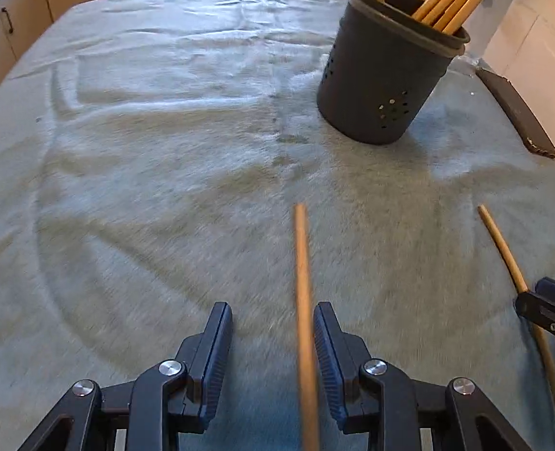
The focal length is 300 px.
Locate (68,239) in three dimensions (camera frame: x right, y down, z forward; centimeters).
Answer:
(-11.6, 0.7, 13.6)

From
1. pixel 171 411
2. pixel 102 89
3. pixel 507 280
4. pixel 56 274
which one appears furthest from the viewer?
pixel 102 89

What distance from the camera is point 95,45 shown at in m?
0.233

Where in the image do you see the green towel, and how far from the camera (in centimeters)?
(131, 154), 16.8 centimeters

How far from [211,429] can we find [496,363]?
170mm

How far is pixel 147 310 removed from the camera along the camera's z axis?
0.418ft

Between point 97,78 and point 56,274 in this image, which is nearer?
point 56,274

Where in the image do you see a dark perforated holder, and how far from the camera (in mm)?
(387,81), 155 mm

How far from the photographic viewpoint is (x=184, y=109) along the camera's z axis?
193 mm

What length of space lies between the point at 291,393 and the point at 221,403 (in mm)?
32

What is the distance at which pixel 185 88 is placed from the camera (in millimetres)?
205

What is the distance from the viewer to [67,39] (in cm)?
24.0

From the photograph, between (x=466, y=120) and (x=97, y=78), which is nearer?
(x=97, y=78)

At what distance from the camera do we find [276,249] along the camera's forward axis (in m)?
0.152

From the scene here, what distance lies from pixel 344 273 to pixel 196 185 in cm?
9.5

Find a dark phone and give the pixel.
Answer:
(518,110)

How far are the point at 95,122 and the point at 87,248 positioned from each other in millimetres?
102

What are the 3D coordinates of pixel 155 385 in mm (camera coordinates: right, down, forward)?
(-33, 43, 67)

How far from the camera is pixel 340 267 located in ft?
0.502

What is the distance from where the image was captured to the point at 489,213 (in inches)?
7.54
